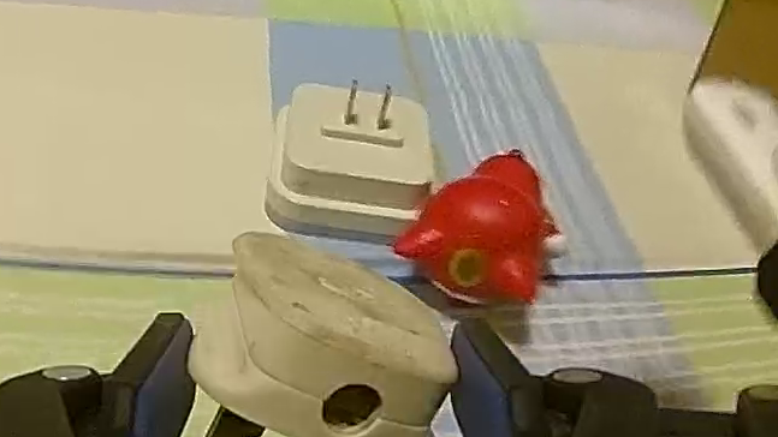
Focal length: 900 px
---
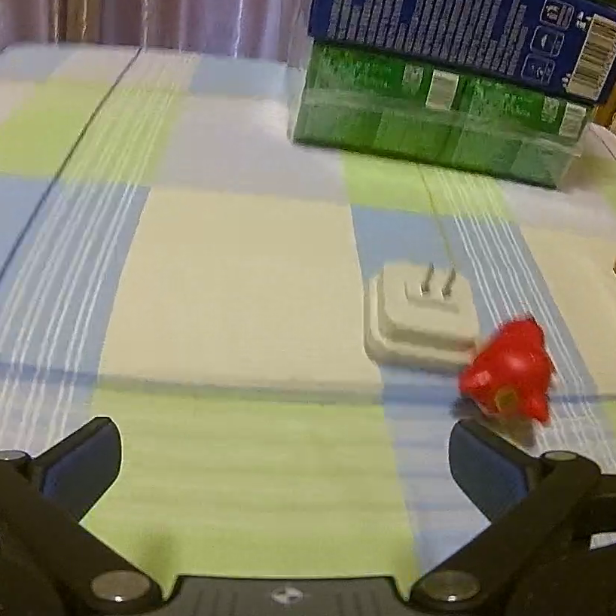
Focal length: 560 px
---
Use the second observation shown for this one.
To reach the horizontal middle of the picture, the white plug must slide left.
